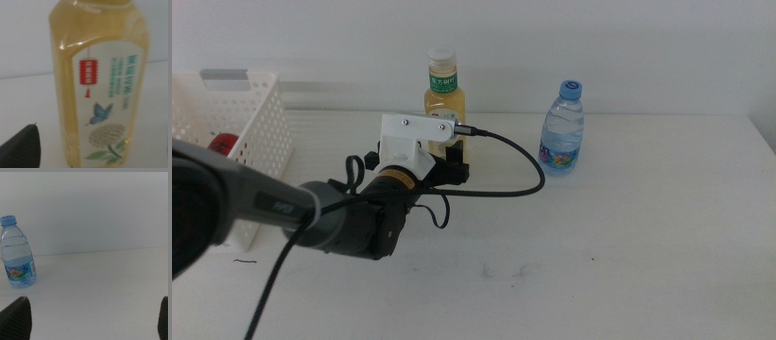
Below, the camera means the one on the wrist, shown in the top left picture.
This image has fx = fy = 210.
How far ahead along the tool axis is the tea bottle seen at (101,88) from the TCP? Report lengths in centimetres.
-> 2.3 cm
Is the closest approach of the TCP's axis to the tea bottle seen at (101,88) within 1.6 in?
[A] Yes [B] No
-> A
